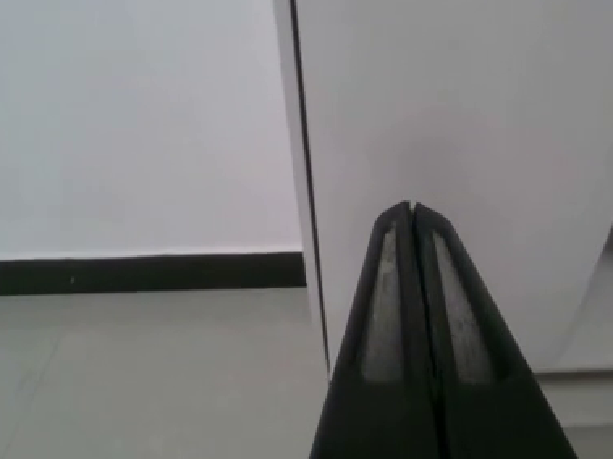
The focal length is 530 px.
shallower of the surface at (67, 71) and the closed door at (502, 109) ... The closed door at (502, 109).
farther one between the surface at (34, 162) and the surface at (505, 261) ... The surface at (34, 162).
the surface at (75, 264) distance from lens ... 84.4 cm.
